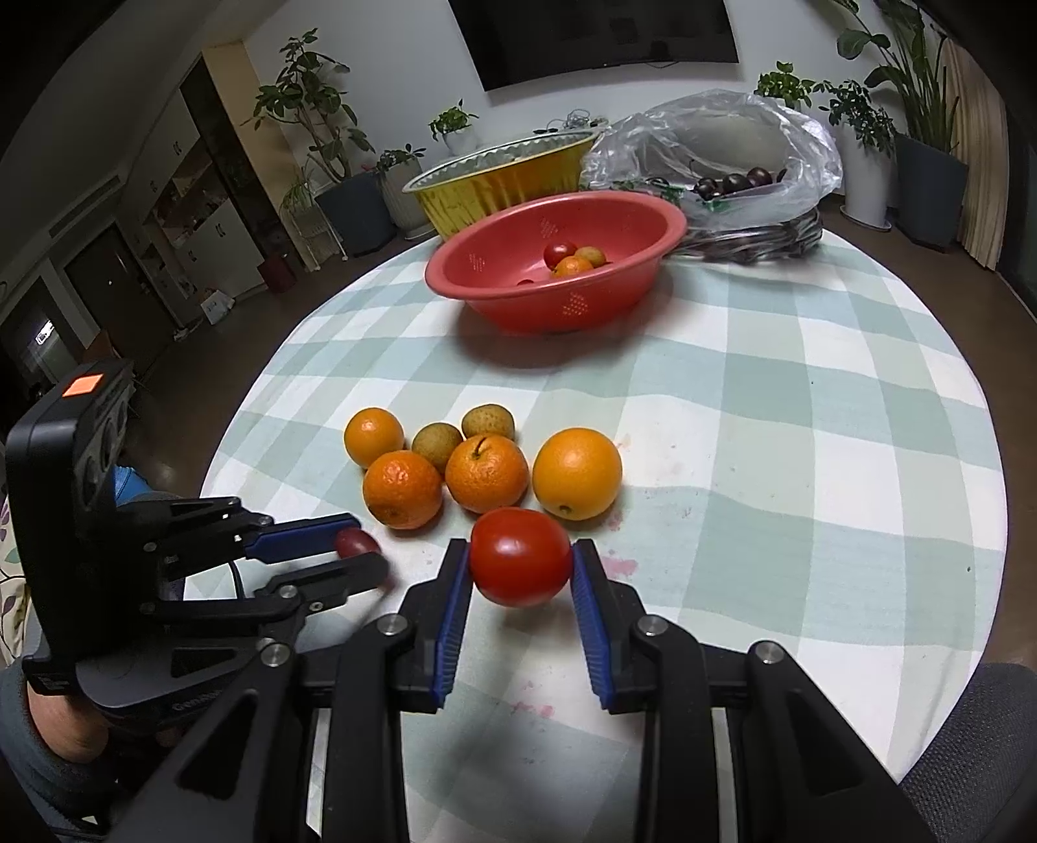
Vertical direction of the bowl located at (491, 268) from the orange located at (577, 469) in the frame: up
the orange located at (577, 469) is the destination; in depth from the camera, the bowl located at (491, 268) goes closer
Toward the bowl located at (491, 268), the tomato located at (520, 554) must move in the image in this vertical direction: up.
versus the tomato located at (520, 554), the bowl located at (491, 268) in camera depth: farther
